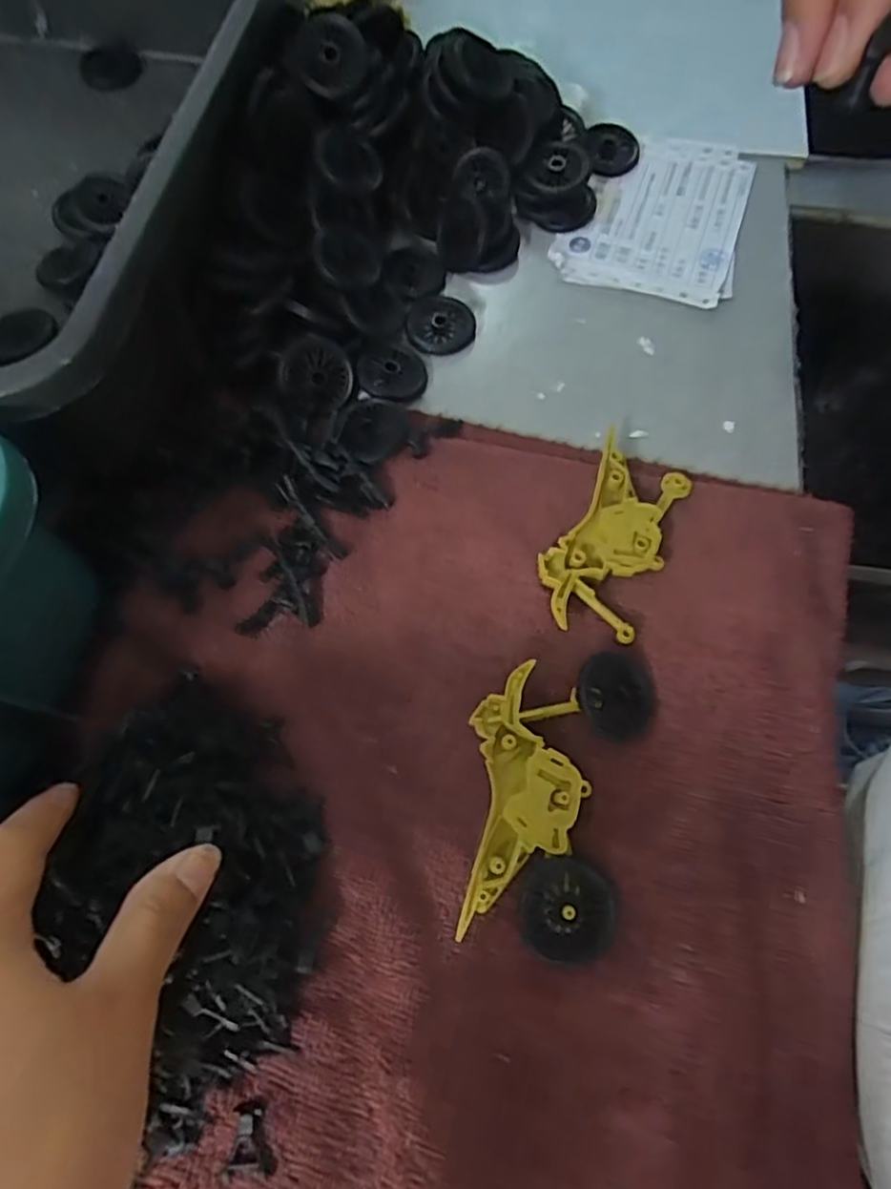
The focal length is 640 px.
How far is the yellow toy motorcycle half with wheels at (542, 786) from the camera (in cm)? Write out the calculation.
Endpoints: (614, 648), (556, 960)
Real span ≈ 13.0 cm
Span in pixels = √((614 − 556)² + (960 − 648)²) = 317 px
Distance = focal length × real span / span in pixels = 640 × 13.0 / 317 = 26.2 cm
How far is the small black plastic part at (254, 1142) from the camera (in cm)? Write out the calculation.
Endpoints: (254, 1096), (250, 1173)
Real span ≈ 2.7 cm
Span in pixels = √((254 − 250)² + (1173 − 1096)²) = 77 px
Distance = focal length × real span / span in pixels = 640 × 2.7 / 77 = 22.4 cm
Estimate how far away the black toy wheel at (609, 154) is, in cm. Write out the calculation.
Endpoints: (585, 148), (640, 148)
Real span ≈ 3.5 cm
Span in pixels = 640 − 585 = 55 px
Distance = focal length × real span / span in pixels = 640 × 3.5 / 55 = 40.7 cm
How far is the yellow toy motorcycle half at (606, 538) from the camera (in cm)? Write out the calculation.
Endpoints: (626, 460), (560, 629)
Real span ≈ 8.6 cm
Span in pixels = √((626 − 560)² + (629 − 460)²) = 181 px
Distance = focal length × real span / span in pixels = 640 × 8.6 / 181 = 30.4 cm
